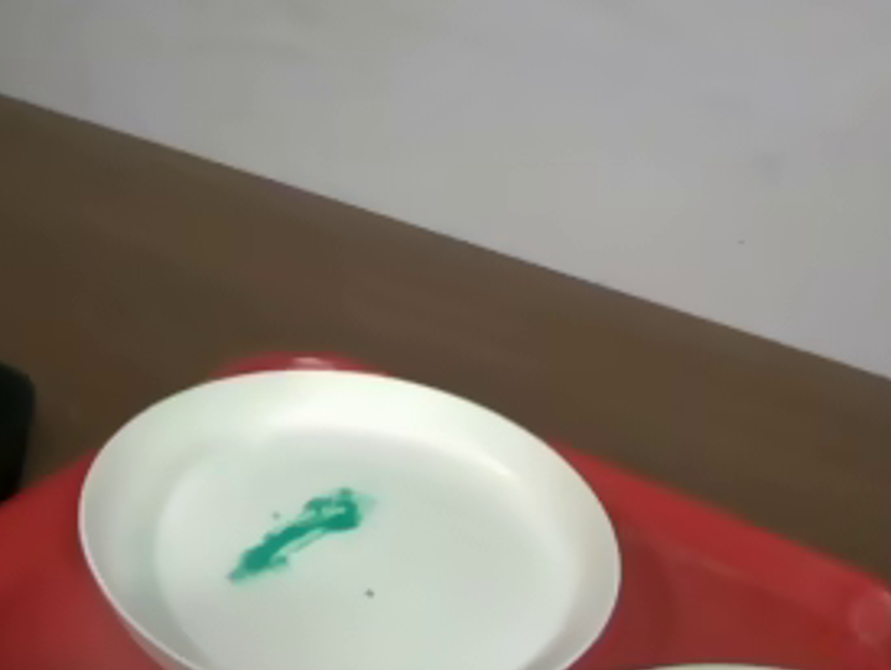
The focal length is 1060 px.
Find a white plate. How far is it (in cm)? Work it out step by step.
Location: (385, 626)
Opposite edges: (89, 552), (616, 552)
Size in pixels = 616 - 89 = 527 px
Real size ~ 18.4 cm
Distance from the camera = focal length * real size / size in pixels = 1060 * 18.4 / 527 = 37.0 cm
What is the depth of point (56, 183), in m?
0.67
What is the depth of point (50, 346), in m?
0.49
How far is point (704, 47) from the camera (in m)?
0.58
